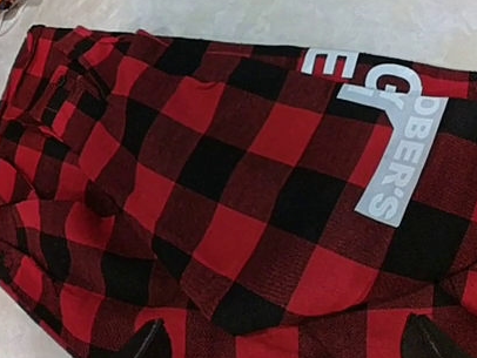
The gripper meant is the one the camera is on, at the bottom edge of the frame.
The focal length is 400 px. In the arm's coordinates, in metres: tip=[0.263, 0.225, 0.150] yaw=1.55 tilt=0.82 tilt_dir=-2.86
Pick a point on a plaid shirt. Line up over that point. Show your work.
Plaid shirt: pixel (176, 182)
Going straight down, the gripper lands at: (350, 304)
Offset right in the image ~ -0.116 m
Offset up in the image ~ 0.078 m
Image right, in the arm's axes = (cos(yaw), sin(yaw)) = (cos(1.55), sin(1.55)) = (0.021, 1.000)
Image up, in the arm's axes = (-sin(yaw), cos(yaw)) = (-1.000, 0.021)
Move = offset right * image right + offset up * image up = -0.116 * (0.021, 1.000) + 0.078 * (-1.000, 0.021) = (-0.080, -0.114) m
New position = tip + move = (0.263, 0.225) + (-0.080, -0.114) = (0.183, 0.111) m
Distance to move = sqrt((-0.080)**2 + (-0.114)**2) = 0.139 m
Lined up before moving (within 0.02 m)? 0.139 >= 0.02, so no
